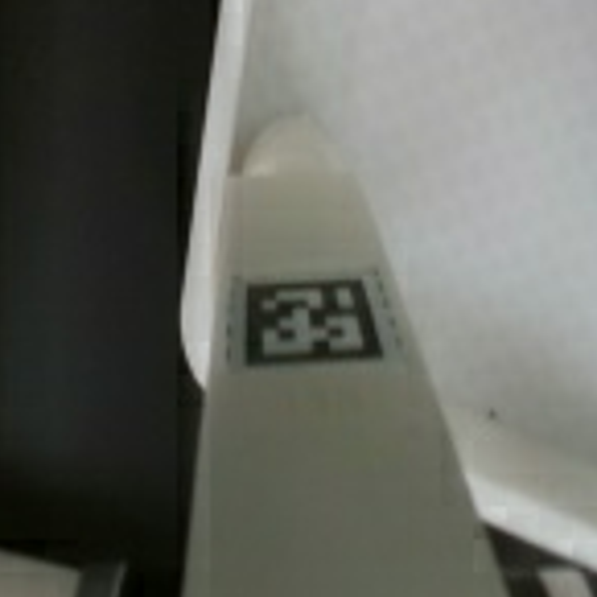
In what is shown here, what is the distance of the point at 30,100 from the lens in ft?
0.603

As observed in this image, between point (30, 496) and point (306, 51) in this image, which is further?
point (30, 496)

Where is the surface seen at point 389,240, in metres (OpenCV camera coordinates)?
(0.026, -0.009, 0.190)

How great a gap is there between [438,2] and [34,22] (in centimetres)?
11.2

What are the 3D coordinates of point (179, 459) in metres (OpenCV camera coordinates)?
(-0.038, 0.029, 0.206)

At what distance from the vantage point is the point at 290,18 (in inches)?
7.02

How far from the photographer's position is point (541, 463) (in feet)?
0.653

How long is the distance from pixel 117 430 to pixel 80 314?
0.93 inches

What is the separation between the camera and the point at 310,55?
18.0 centimetres

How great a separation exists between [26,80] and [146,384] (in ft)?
0.200

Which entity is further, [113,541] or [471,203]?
[113,541]

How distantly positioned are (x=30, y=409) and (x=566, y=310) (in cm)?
16.3

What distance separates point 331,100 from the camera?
0.599 feet

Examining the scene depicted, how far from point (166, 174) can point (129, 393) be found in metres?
0.042

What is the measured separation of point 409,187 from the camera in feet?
0.614

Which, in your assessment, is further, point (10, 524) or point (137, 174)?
point (10, 524)

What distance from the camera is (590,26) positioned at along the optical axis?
178 mm

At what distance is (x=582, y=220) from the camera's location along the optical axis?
189mm

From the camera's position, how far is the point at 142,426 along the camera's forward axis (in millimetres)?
204

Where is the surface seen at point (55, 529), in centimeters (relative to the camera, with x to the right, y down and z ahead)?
(-7.9, 4.2, 21.0)
